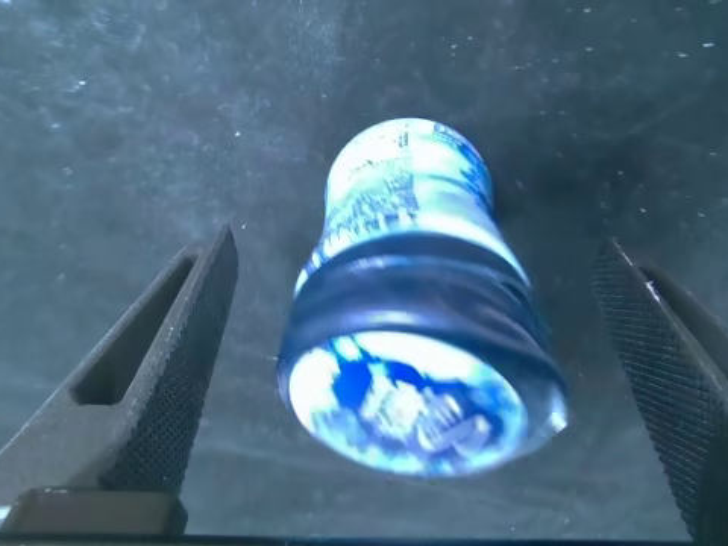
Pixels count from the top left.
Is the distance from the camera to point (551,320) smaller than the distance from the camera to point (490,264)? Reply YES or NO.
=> NO
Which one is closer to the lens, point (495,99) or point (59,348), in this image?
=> point (495,99)
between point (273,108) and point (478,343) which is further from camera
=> point (273,108)
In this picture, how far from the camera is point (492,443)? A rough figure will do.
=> roughly 0.08 m
